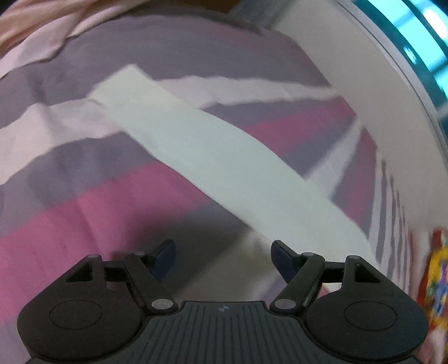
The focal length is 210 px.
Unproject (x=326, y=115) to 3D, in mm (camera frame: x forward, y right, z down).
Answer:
(545, 309, -233)

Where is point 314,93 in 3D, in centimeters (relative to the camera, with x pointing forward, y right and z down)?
(59.2, 29.9, -33.1)

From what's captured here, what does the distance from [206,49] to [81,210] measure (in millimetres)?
323

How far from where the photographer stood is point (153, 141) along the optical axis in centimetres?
17.4

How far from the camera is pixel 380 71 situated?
71.5 cm

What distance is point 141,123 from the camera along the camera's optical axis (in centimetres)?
17.4

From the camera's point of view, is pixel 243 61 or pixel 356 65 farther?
pixel 356 65

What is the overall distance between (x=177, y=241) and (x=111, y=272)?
0.068 m

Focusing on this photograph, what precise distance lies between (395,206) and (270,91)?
2.709 ft

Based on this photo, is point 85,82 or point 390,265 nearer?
point 85,82

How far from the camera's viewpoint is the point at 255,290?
0.550 ft

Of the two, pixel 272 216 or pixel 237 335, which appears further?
pixel 272 216

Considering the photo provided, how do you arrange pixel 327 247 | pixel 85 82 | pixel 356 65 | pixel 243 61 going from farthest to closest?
pixel 356 65 > pixel 243 61 > pixel 327 247 > pixel 85 82

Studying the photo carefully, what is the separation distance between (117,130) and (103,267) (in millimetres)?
121

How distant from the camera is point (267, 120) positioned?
30.4cm

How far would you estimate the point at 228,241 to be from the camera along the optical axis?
17.6 cm

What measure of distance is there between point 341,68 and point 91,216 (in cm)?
123.8

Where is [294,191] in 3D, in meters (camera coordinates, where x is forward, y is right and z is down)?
(0.261, 0.092, -0.002)

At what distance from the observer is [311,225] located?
251 millimetres

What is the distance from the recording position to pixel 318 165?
33.7 cm

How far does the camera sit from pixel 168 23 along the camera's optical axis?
274 mm

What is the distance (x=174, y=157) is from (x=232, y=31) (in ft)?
1.532

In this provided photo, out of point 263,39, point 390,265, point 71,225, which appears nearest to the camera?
point 71,225
